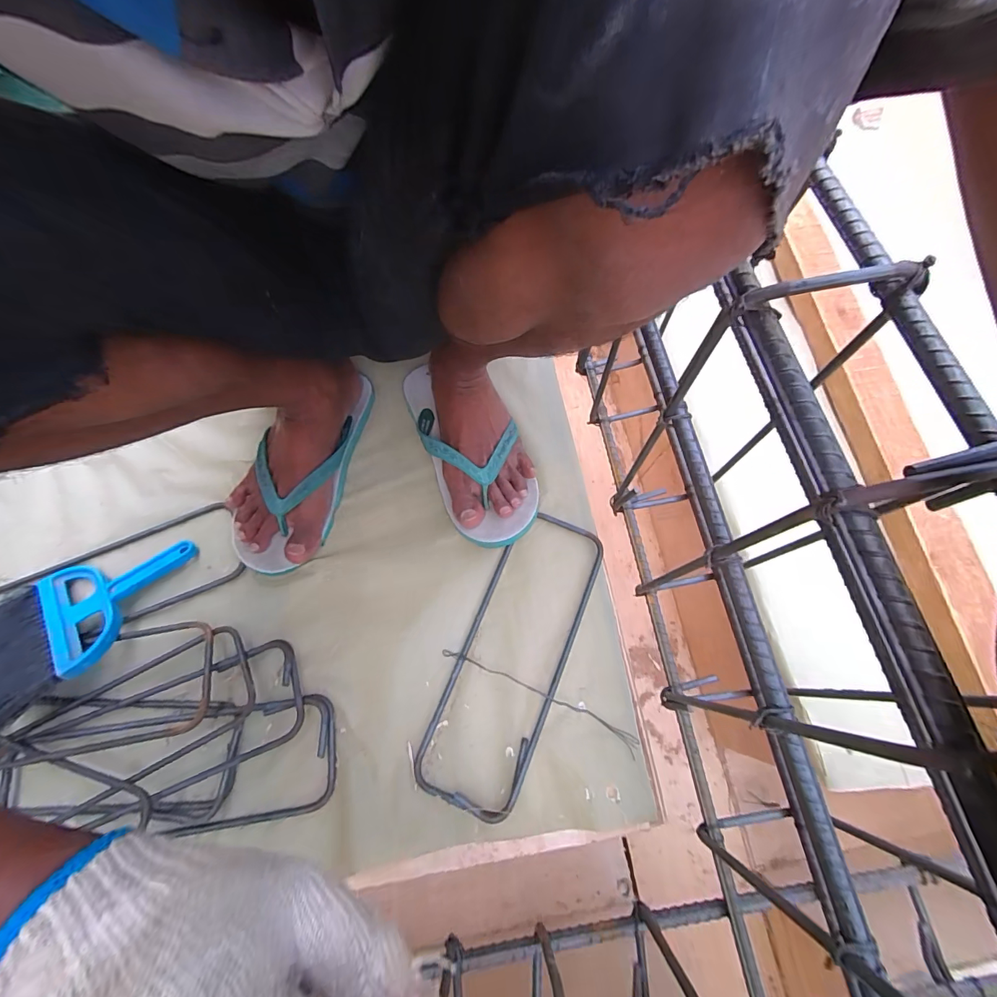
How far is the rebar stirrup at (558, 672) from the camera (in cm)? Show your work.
Edge pixels: (564, 522), (450, 806)
Actual size ≈ 31.2 cm
Size in pixels = sqrt((564 - 450)^2 + (806 - 522)^2) = 306 px
Focal length ≈ 440 px
Distance = focal length * actual size / size in pixels = 440 * 31.2 / 306 = 44.9 cm
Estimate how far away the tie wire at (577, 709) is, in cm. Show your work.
Edge pixels: (447, 649), (637, 752)
Actual size ≈ 21.3 cm
Size in pixels = sqrt((637 - 447)^2 + (752 - 649)^2) = 216 px
Distance = focal length * actual size / size in pixels = 440 * 21.3 / 216 = 43.4 cm
